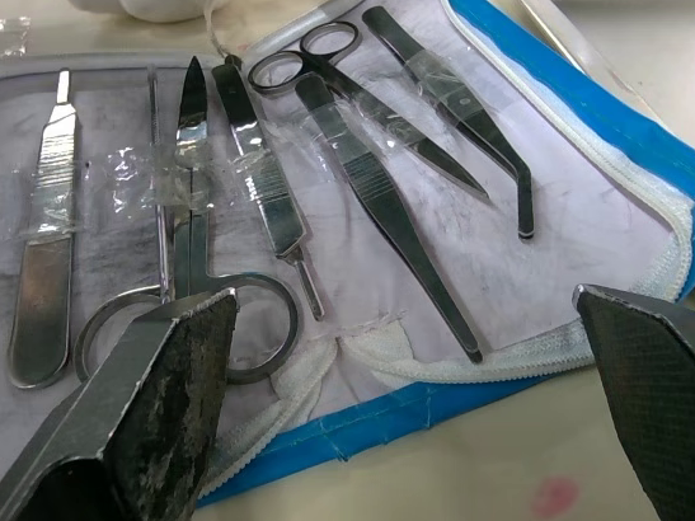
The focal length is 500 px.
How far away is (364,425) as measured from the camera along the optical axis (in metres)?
0.094

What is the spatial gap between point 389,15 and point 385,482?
17.0cm

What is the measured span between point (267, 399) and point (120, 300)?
1.62 inches

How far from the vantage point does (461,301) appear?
0.352 feet

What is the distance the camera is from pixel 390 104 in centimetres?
15.5

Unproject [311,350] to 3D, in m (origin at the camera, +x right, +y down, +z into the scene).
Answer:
(-0.007, 0.019, 0.103)

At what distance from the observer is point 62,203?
5.09 inches

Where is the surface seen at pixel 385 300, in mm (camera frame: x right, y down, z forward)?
(8, 9, 109)

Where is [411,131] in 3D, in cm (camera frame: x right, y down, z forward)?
(1.8, -3.6, 13.9)

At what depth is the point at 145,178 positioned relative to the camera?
0.135 meters

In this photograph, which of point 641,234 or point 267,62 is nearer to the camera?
point 641,234

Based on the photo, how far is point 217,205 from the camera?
0.129 metres

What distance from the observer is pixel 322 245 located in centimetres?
11.9

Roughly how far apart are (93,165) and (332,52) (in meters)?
0.092

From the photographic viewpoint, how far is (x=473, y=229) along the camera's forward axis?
0.387 ft

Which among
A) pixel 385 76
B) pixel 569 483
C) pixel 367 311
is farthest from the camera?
pixel 385 76

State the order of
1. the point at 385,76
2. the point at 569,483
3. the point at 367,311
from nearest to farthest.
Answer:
the point at 569,483 → the point at 367,311 → the point at 385,76

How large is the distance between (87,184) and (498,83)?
122mm

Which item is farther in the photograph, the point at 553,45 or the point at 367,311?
the point at 553,45

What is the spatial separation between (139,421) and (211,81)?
139 mm

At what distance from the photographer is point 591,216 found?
115 mm

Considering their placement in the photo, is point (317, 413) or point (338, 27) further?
point (338, 27)

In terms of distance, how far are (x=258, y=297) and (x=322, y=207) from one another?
0.030 m
